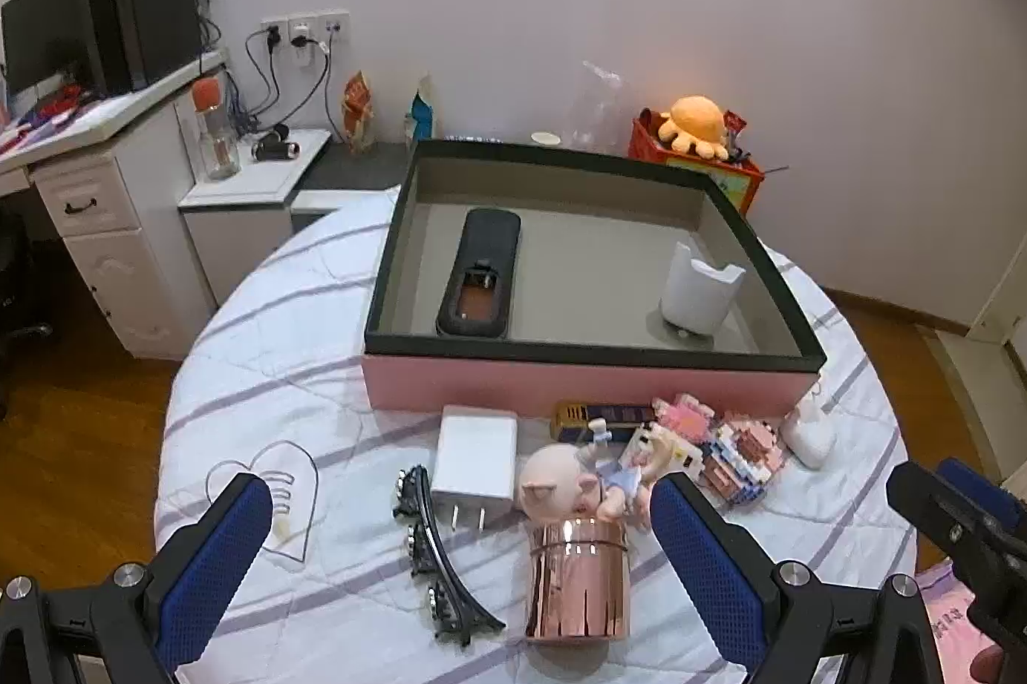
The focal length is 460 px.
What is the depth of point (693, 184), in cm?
37.7
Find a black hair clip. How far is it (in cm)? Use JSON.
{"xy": [457, 615], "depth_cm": 17.6}
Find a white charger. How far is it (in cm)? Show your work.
Position in the image: (477, 441)
Endpoints: (434, 465), (515, 473)
Size in pixels = √((515 - 434)² + (473 - 465)²) = 81 px
True size ≈ 3.9 cm
Distance from the camera = focal length · true size / size in pixels = 460 · 3.9 / 81 = 22.1 cm
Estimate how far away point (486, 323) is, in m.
0.281
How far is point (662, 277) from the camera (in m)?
0.346
